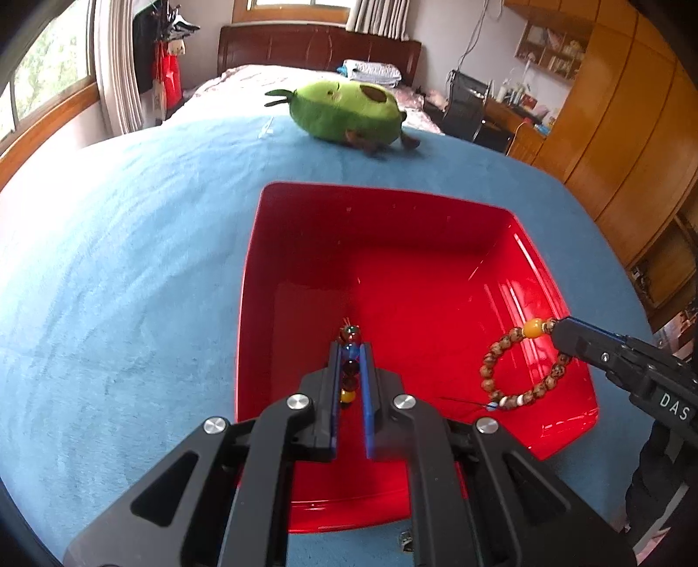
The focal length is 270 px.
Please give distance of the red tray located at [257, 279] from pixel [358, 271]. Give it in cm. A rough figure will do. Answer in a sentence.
The segment joining the red tray located at [257, 279] and pixel [358, 271] has a length of 10 centimeters.
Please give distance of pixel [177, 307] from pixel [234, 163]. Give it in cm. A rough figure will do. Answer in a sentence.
The segment joining pixel [177, 307] and pixel [234, 163] has a length of 23 centimeters.
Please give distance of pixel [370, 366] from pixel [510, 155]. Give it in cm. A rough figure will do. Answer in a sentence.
The segment joining pixel [370, 366] and pixel [510, 155] has a length of 248 centimeters.
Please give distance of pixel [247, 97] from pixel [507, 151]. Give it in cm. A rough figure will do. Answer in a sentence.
The segment joining pixel [247, 97] and pixel [507, 151] has a length of 209 centimeters.
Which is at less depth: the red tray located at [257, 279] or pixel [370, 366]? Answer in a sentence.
Between the red tray located at [257, 279] and pixel [370, 366], the one that comes first in depth is pixel [370, 366].
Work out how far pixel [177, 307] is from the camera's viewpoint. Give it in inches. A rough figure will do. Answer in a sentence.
From the viewpoint of this photo, pixel [177, 307] is 8 inches away.
